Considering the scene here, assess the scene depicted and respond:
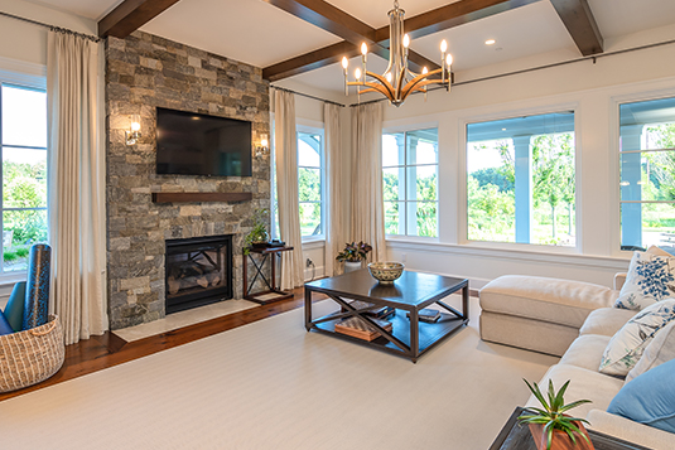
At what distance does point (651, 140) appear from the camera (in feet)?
13.5

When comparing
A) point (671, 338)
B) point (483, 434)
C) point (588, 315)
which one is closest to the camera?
point (671, 338)

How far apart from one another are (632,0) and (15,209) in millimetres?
5209

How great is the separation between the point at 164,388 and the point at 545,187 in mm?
4316

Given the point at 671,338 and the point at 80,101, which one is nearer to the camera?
the point at 671,338

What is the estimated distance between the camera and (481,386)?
261 centimetres

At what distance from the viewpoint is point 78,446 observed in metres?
1.96

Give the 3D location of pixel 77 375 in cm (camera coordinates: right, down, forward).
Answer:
(-176, 100, 272)

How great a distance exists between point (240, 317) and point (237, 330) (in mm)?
427

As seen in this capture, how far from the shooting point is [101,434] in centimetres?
207

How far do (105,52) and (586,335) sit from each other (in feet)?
13.7

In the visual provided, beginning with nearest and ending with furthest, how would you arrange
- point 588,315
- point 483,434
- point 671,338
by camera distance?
1. point 671,338
2. point 483,434
3. point 588,315

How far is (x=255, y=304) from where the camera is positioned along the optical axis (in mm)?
4485

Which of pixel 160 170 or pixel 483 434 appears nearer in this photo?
pixel 483 434

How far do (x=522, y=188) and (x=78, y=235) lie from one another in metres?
4.63

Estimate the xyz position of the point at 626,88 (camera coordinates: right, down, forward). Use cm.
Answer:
(280, -134, 408)

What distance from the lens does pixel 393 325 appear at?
138 inches

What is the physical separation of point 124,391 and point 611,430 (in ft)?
8.07

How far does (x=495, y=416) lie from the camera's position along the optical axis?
2.27 metres

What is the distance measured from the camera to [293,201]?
521cm

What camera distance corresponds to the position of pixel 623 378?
1.88 m

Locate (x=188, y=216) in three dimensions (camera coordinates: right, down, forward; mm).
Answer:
(-1544, -98, 4109)
